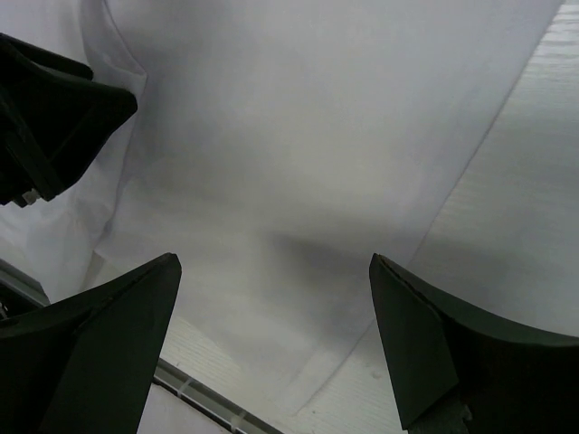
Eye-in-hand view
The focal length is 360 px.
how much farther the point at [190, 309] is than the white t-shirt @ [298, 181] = 9.0 centimeters.
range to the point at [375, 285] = 14.1 centimeters.
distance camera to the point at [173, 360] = 32.7 centimeters.
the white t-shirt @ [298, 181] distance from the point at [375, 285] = 8.0 centimeters.
